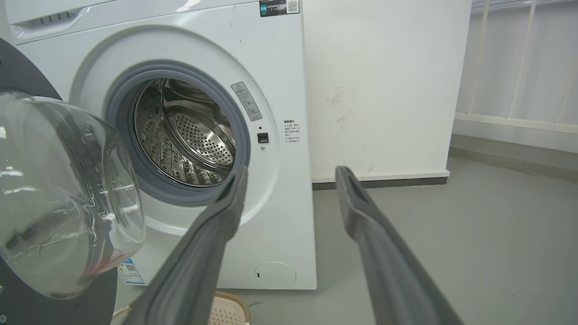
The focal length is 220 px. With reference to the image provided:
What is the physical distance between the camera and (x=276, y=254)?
0.593 meters

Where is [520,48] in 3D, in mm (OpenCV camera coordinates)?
(1222, -586, 1093)

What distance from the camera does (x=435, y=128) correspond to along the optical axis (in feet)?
3.350

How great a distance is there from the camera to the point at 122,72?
0.456 metres

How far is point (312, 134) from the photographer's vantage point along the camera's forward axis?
1063mm

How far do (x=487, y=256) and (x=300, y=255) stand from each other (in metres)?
0.640

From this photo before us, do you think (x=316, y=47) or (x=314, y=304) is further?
(x=316, y=47)

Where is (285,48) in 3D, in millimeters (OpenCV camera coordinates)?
(-3, -201, 397)

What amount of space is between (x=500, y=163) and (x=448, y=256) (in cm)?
95.1

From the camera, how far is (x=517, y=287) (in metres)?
0.599

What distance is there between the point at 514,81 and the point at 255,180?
1541 mm

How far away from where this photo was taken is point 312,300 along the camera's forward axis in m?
0.640

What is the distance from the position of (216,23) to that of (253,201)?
0.377 m

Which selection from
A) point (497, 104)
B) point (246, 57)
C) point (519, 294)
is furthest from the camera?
point (497, 104)

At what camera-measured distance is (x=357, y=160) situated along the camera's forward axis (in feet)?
3.611

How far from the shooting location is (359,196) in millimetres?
96

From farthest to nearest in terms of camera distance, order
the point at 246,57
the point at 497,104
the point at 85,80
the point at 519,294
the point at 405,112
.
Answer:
the point at 497,104
the point at 405,112
the point at 519,294
the point at 85,80
the point at 246,57

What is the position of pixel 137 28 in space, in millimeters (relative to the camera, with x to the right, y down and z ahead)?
(-279, -247, 407)

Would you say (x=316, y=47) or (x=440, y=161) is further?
(x=440, y=161)

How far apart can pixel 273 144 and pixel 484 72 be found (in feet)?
4.538

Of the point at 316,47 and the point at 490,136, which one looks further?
the point at 490,136

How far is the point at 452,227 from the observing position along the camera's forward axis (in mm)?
848

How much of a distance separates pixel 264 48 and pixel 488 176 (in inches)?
54.05
